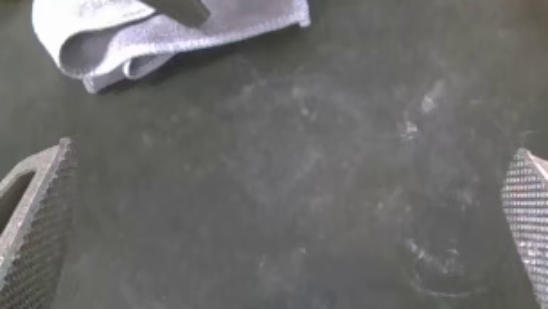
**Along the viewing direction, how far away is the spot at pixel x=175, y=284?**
0.289 m.

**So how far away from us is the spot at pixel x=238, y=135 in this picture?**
0.313 m.

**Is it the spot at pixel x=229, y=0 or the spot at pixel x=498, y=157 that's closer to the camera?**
The spot at pixel x=498, y=157.

